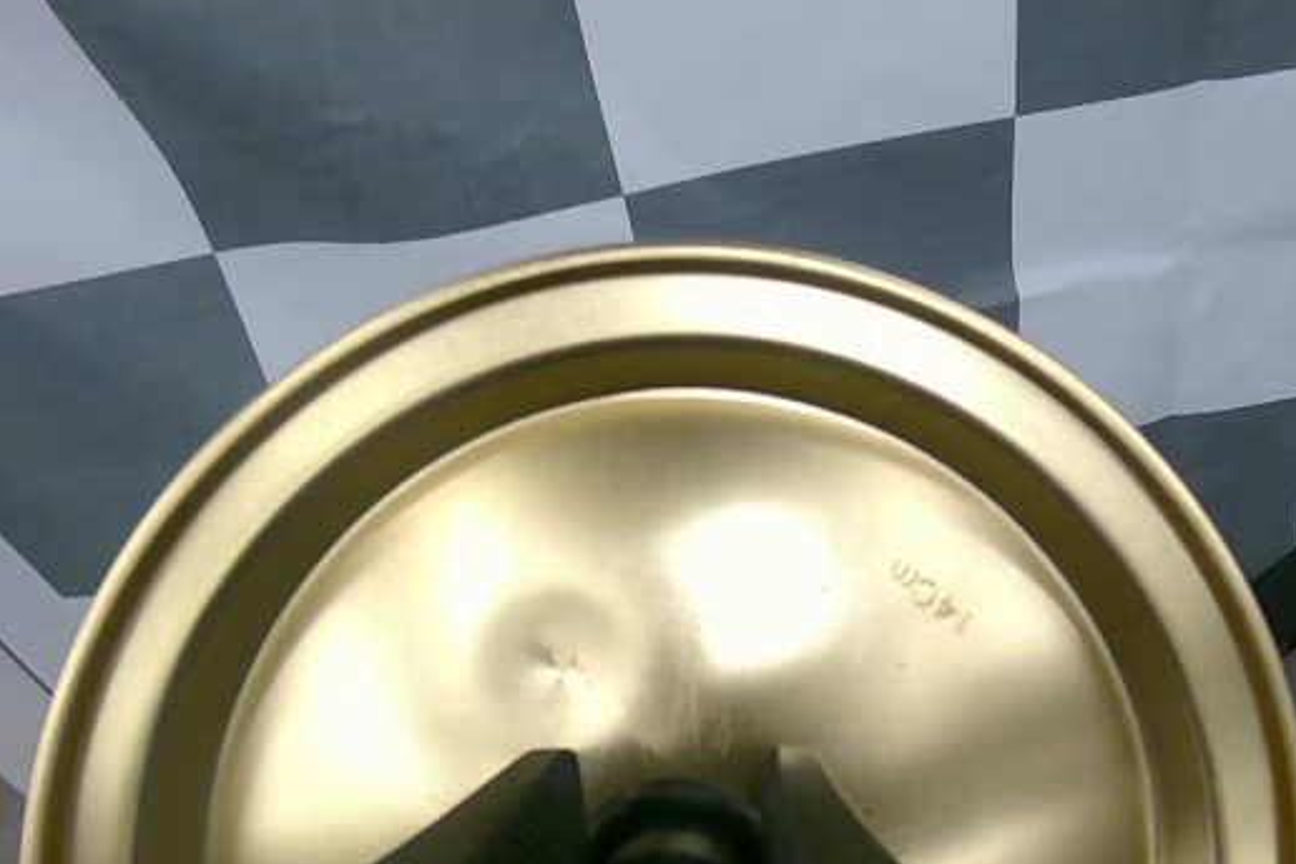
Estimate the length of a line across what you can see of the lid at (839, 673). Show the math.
Actual size ≈ 17.2 cm
Opposite edges: (99, 597), (1294, 721)
Size in the image = √((1294 − 99)² + (721 − 597)²) = 1201 px
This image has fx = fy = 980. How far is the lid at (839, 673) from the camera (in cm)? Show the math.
Depth = focal length × actual size ÷ size in the image = 980 × 17.2 ÷ 1201 = 14.0 cm
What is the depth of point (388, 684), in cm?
14.6
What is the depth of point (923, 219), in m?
0.41
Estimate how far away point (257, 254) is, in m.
0.37
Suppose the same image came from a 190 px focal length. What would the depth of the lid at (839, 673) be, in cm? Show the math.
Depth = focal length × actual size ÷ size in the image = 190 × 17.2 ÷ 1201 = 2.7 cm
